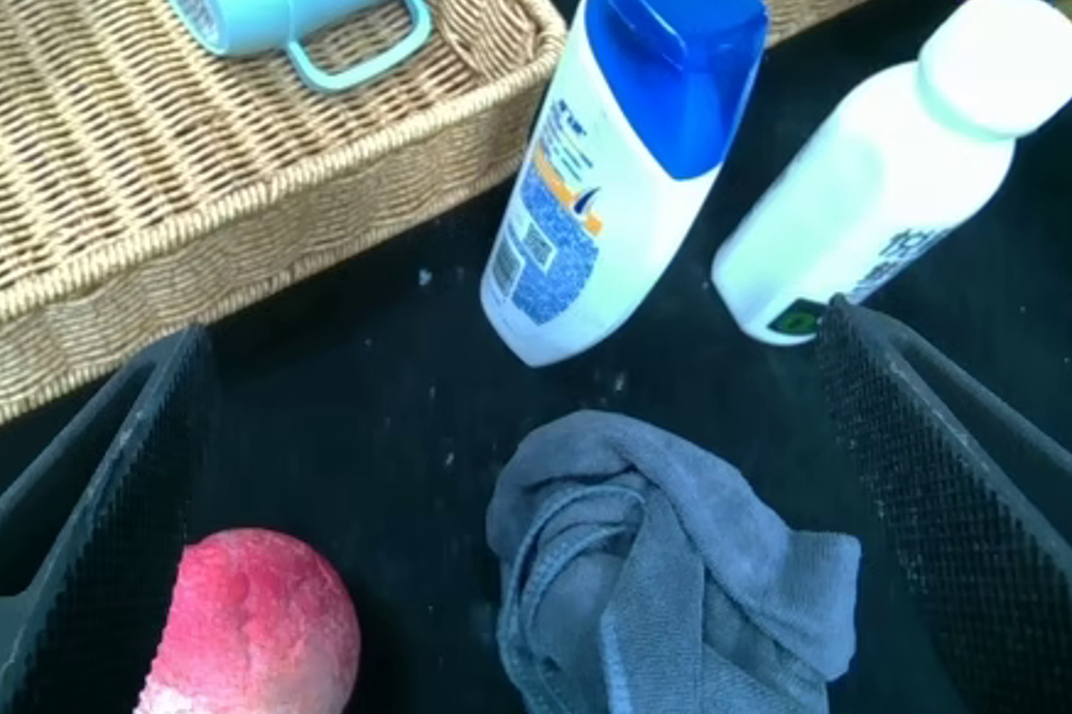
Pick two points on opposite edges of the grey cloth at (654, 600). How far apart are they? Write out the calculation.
Actual span ≈ 10.8 cm
Edge pixels: (503, 604), (853, 595)
Span in the image = √((853 - 503)² + (604 - 595)²) = 350 px
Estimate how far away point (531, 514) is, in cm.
26.5
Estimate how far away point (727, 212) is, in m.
0.37
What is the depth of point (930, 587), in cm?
9.2
